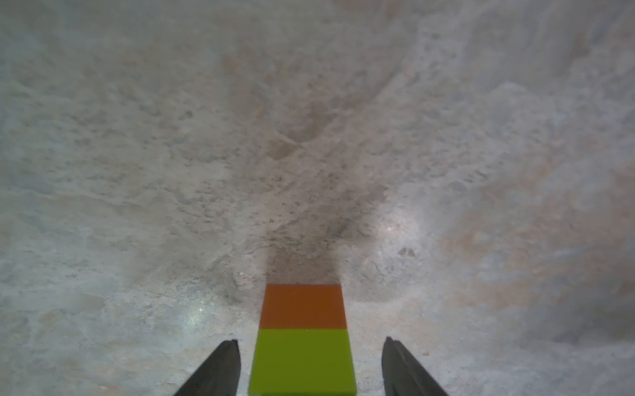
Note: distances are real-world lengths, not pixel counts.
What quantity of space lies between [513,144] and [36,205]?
0.147 meters

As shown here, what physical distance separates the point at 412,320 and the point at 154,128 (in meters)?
0.117

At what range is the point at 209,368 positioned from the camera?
7.2 cm

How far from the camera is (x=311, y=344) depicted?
76mm

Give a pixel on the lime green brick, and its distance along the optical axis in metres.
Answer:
(302, 359), 0.073 metres

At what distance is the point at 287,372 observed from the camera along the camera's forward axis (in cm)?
7.0

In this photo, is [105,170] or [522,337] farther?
[522,337]

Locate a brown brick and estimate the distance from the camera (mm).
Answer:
(303, 307), 86 mm

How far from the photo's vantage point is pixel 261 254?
0.085 m

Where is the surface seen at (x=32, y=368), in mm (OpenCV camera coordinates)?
(-149, 83, 116)

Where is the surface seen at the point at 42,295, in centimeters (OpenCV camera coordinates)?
(-11.2, 3.7, 9.3)

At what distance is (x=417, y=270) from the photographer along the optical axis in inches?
3.60

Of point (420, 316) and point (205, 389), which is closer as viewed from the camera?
point (205, 389)

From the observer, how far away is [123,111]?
63mm

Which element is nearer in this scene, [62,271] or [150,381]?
[62,271]

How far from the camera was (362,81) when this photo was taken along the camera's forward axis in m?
0.062

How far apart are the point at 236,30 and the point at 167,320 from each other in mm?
108

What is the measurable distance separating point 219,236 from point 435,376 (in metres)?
0.134

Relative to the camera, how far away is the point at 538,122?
69 millimetres
